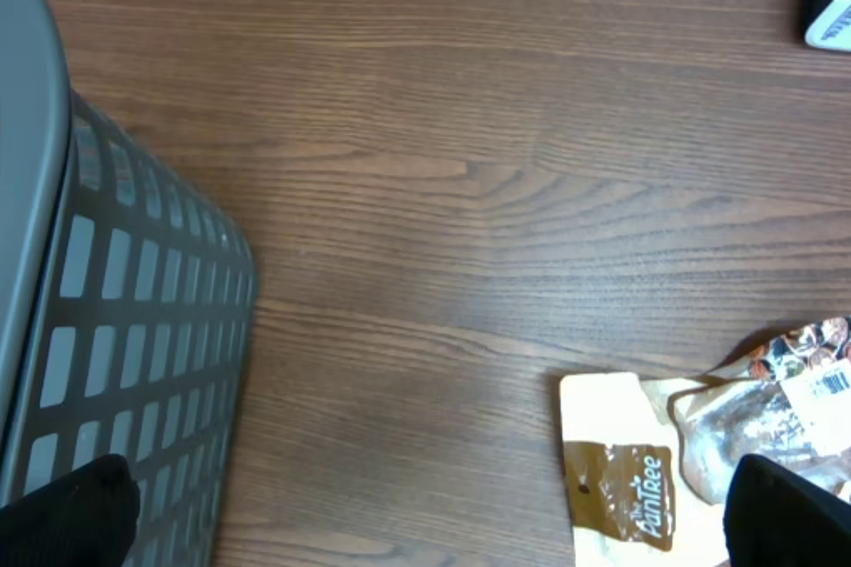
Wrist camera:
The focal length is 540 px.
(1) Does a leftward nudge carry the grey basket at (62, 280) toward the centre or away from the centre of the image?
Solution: away from the centre
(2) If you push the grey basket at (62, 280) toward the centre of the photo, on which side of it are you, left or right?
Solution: left
